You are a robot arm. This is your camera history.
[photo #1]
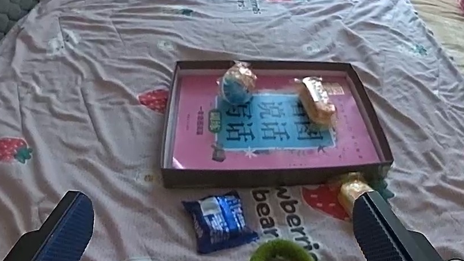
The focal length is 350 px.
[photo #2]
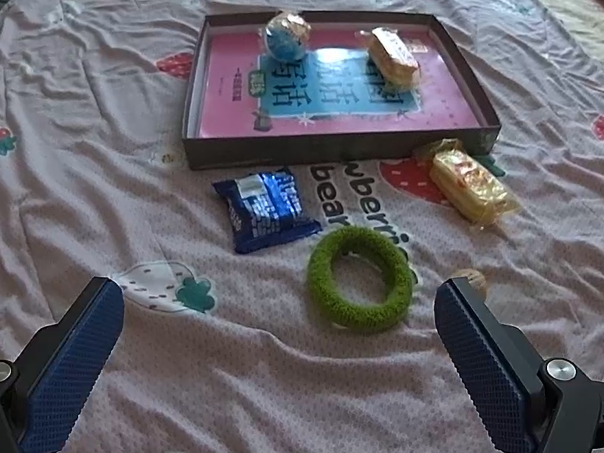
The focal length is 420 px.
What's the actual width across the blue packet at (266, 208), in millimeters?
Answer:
I'd say 58 mm.
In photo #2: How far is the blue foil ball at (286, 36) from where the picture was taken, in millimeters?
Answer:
I'd say 452 mm.
